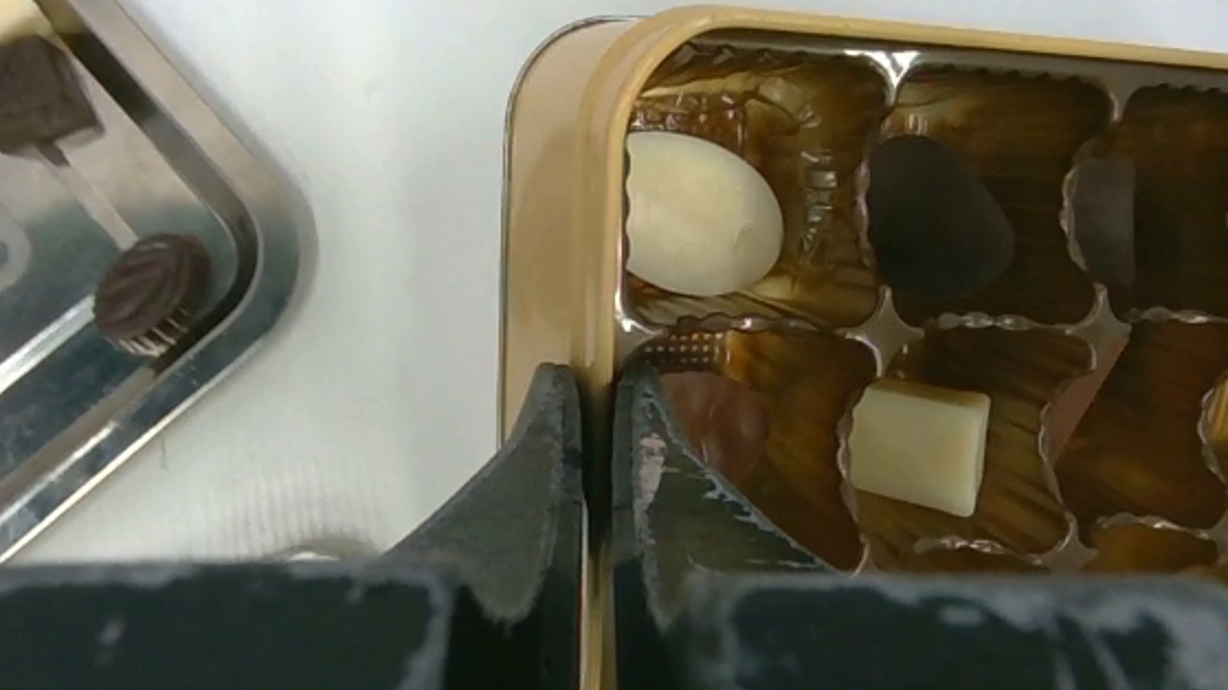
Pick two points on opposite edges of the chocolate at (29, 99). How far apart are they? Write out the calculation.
Actual size ~ 2.8 cm
Opposite edges: (11, 43), (43, 141)
Size in pixels = sqrt((43 - 11)**2 + (141 - 43)**2) = 103 px
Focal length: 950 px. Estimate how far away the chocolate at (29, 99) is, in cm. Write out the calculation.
Distance from the camera = focal length * actual size / size in pixels = 950 * 2.8 / 103 = 25.8 cm
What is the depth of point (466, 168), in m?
0.287
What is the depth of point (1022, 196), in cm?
19.5
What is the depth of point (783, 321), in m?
0.191
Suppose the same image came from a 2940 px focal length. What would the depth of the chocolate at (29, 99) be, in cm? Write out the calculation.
Distance from the camera = focal length * actual size / size in pixels = 2940 * 2.8 / 103 = 79.9 cm
